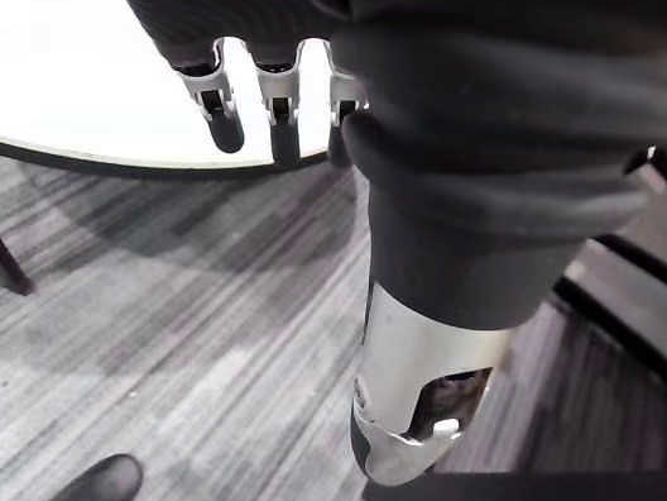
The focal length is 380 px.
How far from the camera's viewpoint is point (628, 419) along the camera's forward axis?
0.764m

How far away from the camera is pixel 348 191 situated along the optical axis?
0.839 metres

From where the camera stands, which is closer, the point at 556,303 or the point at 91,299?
the point at 91,299

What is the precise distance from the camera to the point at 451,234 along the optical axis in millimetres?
69

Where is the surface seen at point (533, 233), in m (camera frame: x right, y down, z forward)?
(0.034, -0.003, 0.065)

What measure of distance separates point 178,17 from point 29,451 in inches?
22.46

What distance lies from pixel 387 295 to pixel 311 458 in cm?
54.3

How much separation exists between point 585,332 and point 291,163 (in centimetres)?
89.4

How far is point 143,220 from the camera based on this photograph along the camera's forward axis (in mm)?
640

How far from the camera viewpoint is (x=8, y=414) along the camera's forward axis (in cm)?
45.7

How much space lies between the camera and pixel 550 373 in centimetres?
75.5

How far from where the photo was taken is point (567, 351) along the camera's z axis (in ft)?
2.627

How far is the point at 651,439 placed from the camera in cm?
75.7

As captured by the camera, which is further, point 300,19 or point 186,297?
point 186,297

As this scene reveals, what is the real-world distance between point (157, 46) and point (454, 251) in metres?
0.094

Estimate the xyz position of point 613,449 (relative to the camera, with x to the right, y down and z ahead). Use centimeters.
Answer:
(52.1, 37.1, 71.6)

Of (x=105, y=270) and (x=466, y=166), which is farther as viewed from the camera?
(x=105, y=270)
